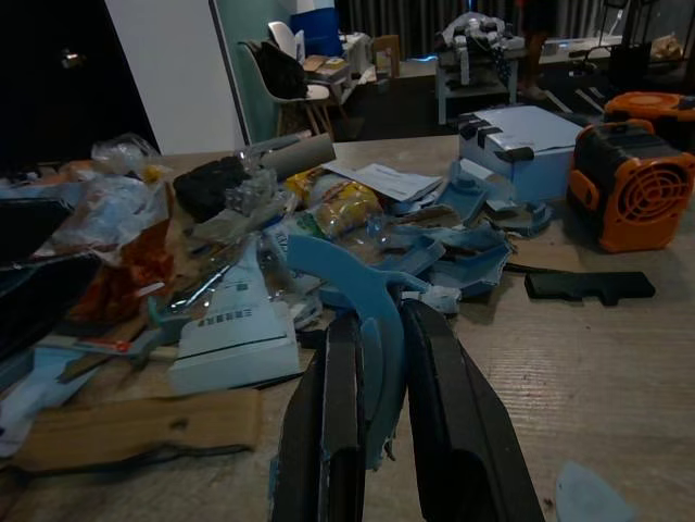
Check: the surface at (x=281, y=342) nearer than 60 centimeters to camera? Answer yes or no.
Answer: Yes
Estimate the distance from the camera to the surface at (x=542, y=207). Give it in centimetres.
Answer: 39.8 centimeters
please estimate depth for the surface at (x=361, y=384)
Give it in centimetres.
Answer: 7.9 centimeters
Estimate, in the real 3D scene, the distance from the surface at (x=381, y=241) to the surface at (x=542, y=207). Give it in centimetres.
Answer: 15.2 centimeters
